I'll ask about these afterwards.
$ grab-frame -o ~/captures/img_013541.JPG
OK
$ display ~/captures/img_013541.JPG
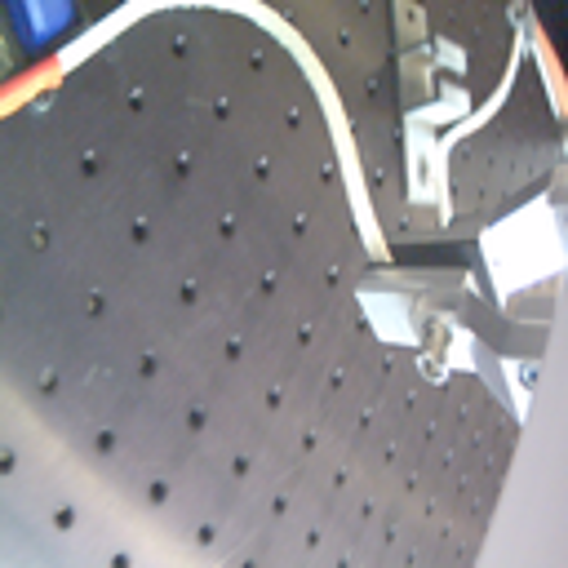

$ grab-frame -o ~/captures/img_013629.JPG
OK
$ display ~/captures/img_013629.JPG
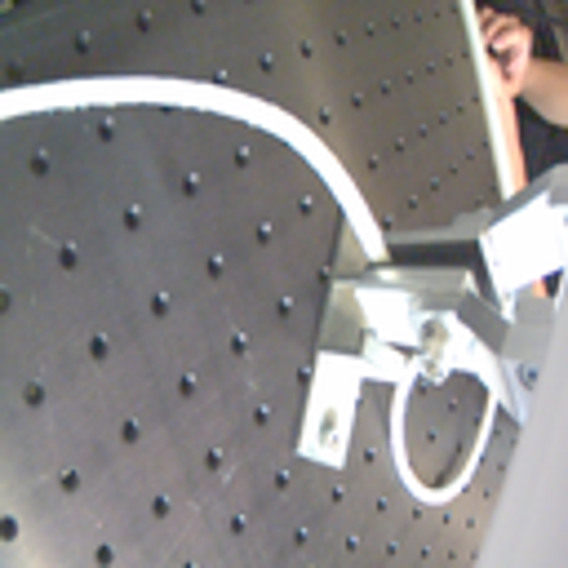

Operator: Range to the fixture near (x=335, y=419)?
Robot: ~20.7 cm
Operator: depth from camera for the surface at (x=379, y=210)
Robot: ~23.1 cm
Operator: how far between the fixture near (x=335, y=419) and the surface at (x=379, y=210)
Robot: ~8.1 cm
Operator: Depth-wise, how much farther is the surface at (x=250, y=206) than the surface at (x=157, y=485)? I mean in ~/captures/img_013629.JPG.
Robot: ~2.6 cm
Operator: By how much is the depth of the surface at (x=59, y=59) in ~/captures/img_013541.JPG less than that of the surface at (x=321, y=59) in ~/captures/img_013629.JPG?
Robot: 7.7 cm
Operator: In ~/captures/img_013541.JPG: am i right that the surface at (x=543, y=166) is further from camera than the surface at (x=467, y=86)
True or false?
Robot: true
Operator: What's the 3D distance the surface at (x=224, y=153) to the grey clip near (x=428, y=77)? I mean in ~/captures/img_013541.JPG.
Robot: ~14.1 cm
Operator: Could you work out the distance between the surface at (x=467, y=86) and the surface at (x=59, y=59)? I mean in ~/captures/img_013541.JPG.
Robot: ~25.0 cm
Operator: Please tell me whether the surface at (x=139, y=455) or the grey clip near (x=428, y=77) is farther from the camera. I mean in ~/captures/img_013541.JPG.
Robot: the grey clip near (x=428, y=77)
